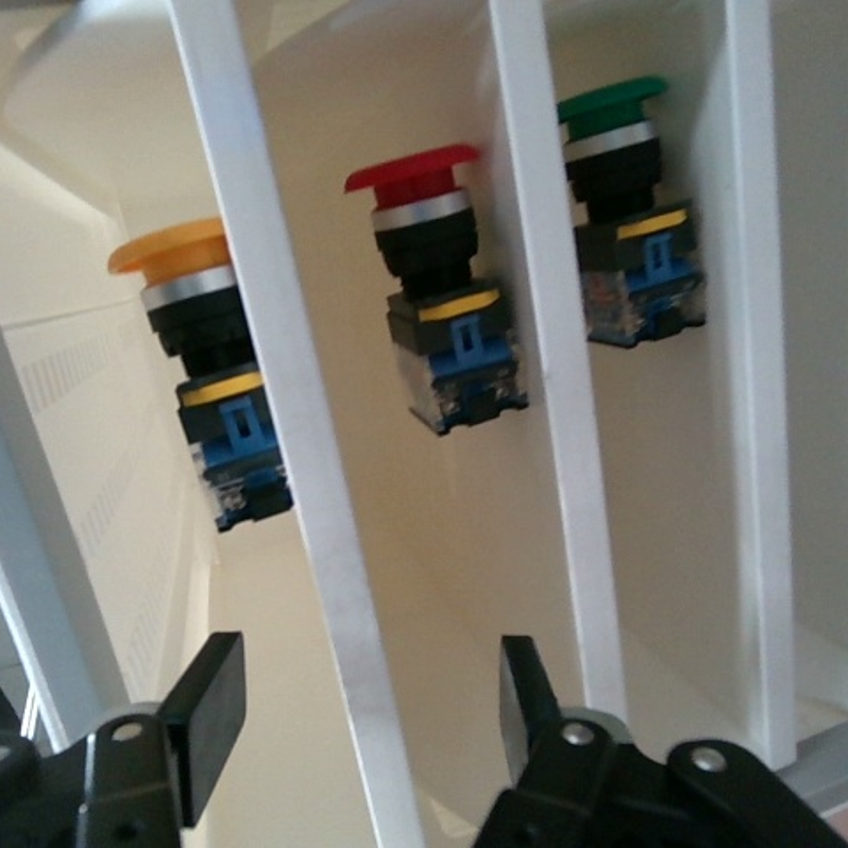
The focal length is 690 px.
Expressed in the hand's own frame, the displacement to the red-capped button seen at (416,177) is 1.1 centimeters right, 12.8 centimeters up and 2.9 centimeters forward.
